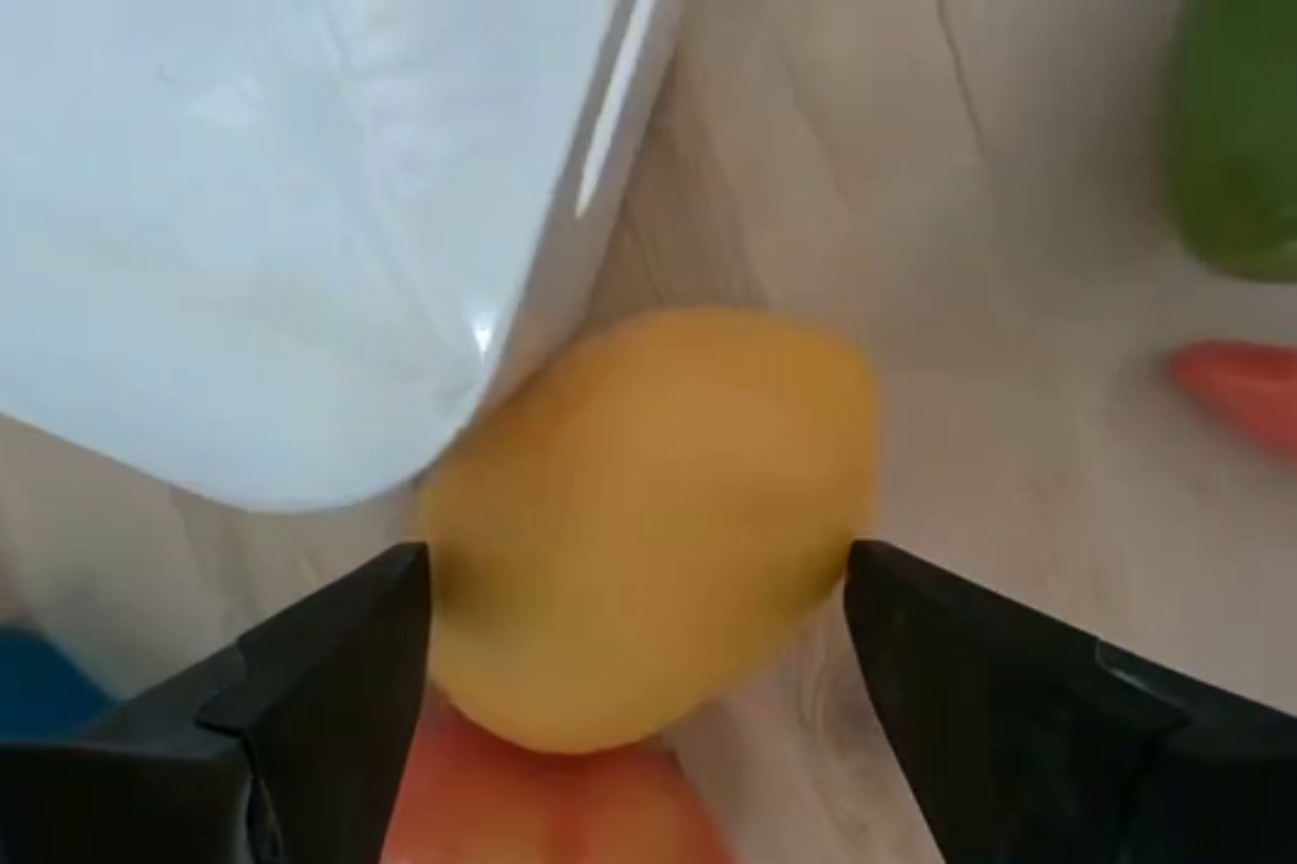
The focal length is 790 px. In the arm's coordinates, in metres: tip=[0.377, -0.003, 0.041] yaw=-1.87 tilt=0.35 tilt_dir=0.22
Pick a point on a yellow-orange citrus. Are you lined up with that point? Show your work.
Yellow-orange citrus: pixel (648, 526)
Spot straight below the gripper: (640, 582)
Offset right in the picture: about 0.002 m
Offset up in the picture: about 0.008 m
Picture right, in the arm's axes = (cos(yaw), sin(yaw)) = (cos(-1.87), sin(-1.87)) = (-0.295, -0.956)
Picture up, in the arm's axes = (-sin(yaw), cos(yaw)) = (0.956, -0.295)
Move = offset right * picture right + offset up * picture up = 0.002 * (-0.295, -0.956) + 0.008 * (0.956, -0.295) = (0.007, -0.004) m
Target = tip + move = (0.377, -0.003) + (0.007, -0.004) = (0.384, -0.007) m
Length of the move = sqrt(0.007^2 + (-0.004)^2) = 0.008 m
Lined up (within 0.02 m)? 0.008 < 0.02, so yes
